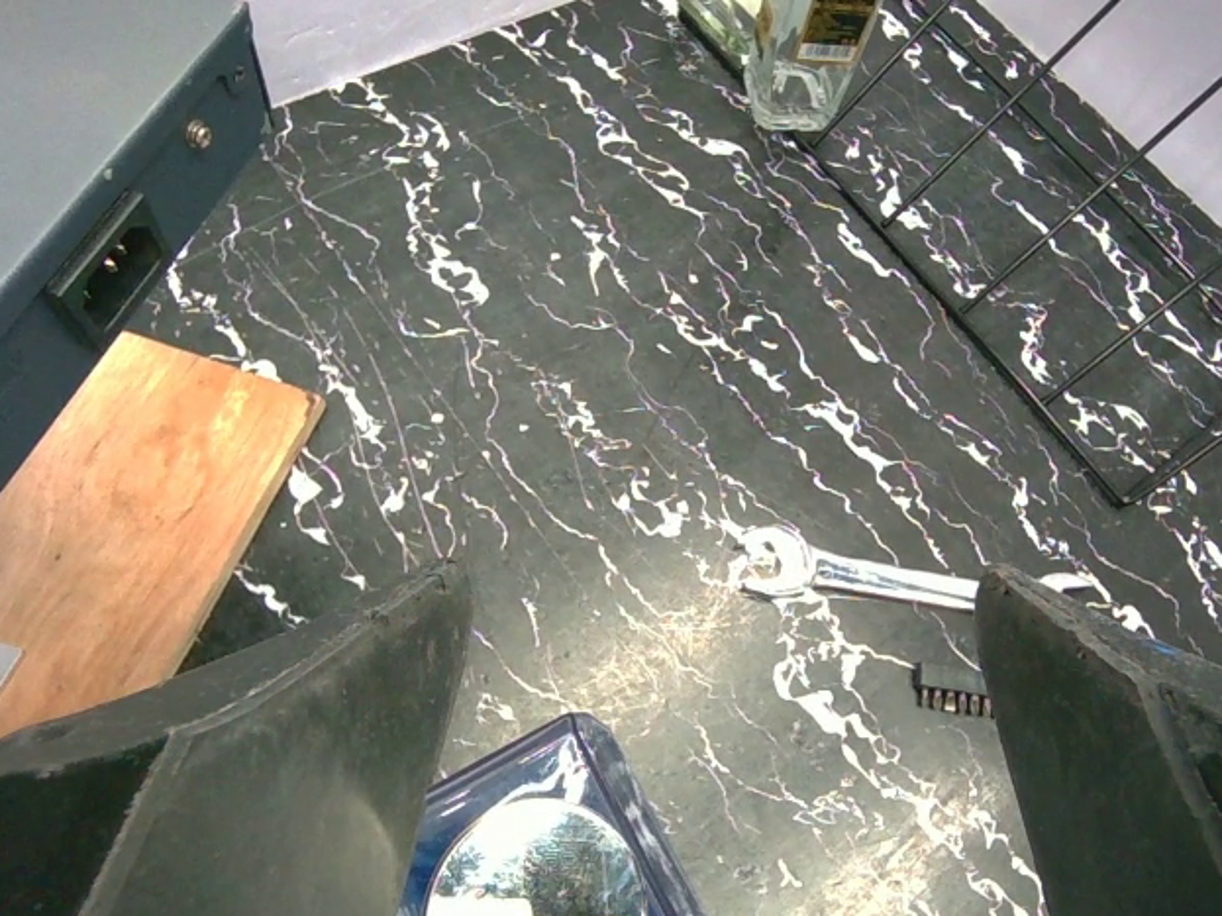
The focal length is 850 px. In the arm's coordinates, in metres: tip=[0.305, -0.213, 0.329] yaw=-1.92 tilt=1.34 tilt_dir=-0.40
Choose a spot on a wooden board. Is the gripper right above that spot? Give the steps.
Wooden board: pixel (87, 569)
Going straight down, the gripper lands at: (601, 785)
Gap right in the picture ~ -0.257 m
Gap up in the picture ~ 0.090 m
Picture right, in the arm's axes = (cos(yaw), sin(yaw)) = (cos(-1.92), sin(-1.92)) = (-0.342, -0.940)
Picture up, in the arm's axes = (-sin(yaw), cos(yaw)) = (0.940, -0.342)
Move = gap right * picture right + gap up * picture up = -0.257 * (-0.342, -0.940) + 0.090 * (0.940, -0.342) = (0.172, 0.211) m
New position = tip + move = (0.305, -0.213) + (0.172, 0.211) = (0.477, -0.002) m
Distance to move = sqrt(0.172**2 + 0.211**2) = 0.272 m
Lined up (within 0.02 m)? 0.272 >= 0.02, so no
